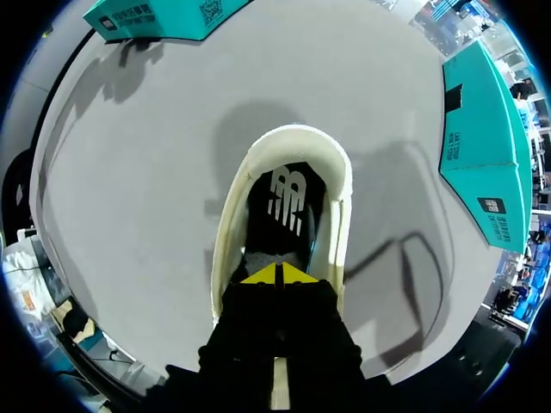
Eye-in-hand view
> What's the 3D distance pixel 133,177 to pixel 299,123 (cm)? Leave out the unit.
21.1
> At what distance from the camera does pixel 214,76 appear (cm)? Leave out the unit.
17.7
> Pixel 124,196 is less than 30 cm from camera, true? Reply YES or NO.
YES.
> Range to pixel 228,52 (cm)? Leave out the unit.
17.7
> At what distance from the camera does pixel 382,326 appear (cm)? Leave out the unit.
19.8
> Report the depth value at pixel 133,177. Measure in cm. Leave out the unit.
17.5
